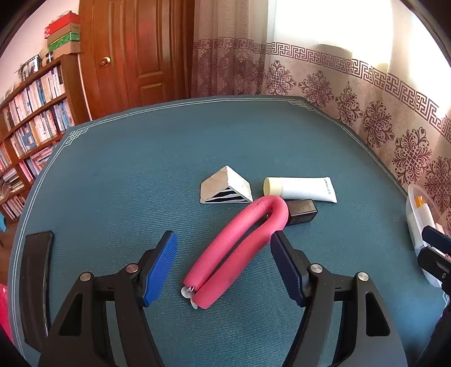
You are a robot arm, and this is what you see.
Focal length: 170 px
<question>Guess how far the white squeeze tube at [304, 188] is from the lens.</question>
<answer>about 18.4 cm</answer>
<question>How wide is the white triangular block at [225, 186], so I know how far to open the claw?</question>
<answer>about 4.0 cm</answer>
<question>Please identify which of the teal table at [141, 169] and the folded pink foam tube at [248, 255] is nearest the camera.</question>
<answer>the folded pink foam tube</answer>
<question>Now find how far the folded pink foam tube at [248, 255] is from the white squeeze tube at [304, 188].</question>
<answer>about 11.0 cm</answer>
<question>Length of the white triangular block at [225, 186]?</question>
<answer>about 5.6 cm</answer>
<question>What's the camera's distance to the small dark brown box at [302, 210]?</question>
<answer>about 16.1 cm</answer>
